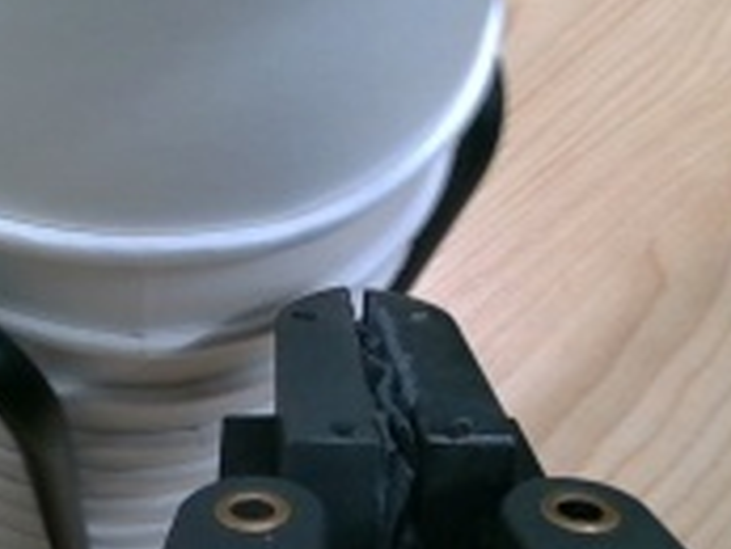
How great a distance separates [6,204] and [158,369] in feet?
0.097

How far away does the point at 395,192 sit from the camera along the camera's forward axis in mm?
109

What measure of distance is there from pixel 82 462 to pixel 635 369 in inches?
7.45

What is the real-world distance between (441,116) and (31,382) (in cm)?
5.6

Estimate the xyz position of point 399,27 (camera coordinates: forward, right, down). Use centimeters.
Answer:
(9.0, 0.3, -2.3)

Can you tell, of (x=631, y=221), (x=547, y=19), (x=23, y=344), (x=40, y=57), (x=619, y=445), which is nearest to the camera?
(x=40, y=57)

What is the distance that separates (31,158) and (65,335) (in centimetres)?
2.4

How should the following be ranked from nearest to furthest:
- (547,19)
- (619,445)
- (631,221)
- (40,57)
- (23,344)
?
(40,57), (23,344), (619,445), (631,221), (547,19)

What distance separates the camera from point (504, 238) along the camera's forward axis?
0.957 ft

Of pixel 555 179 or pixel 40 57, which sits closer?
pixel 40 57

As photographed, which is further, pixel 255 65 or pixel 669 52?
pixel 669 52

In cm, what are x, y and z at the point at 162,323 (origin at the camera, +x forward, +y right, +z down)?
(10.3, -2.3, 0.6)

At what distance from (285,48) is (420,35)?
0.053 ft

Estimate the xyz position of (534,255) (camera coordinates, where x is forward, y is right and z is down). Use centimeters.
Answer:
(29.1, 5.1, -0.5)

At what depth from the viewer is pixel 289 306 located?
0.323 ft

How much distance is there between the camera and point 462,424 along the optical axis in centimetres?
8.0

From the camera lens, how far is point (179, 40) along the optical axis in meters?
0.078

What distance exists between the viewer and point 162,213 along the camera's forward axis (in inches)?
3.64

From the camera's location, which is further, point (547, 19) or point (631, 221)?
point (547, 19)

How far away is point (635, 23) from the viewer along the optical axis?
14.59 inches

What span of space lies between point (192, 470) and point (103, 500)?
0.016 meters

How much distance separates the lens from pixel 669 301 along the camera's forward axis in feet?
0.965

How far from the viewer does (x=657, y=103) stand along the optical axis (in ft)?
1.137
